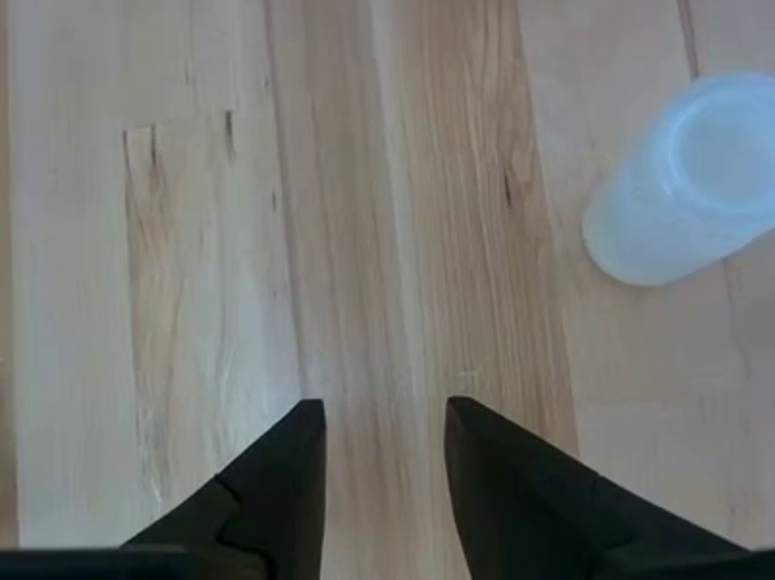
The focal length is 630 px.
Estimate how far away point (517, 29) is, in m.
0.186
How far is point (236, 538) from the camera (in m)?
0.061
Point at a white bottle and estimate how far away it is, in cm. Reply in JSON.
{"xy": [720, 176], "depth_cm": 11.5}
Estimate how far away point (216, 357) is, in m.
0.194
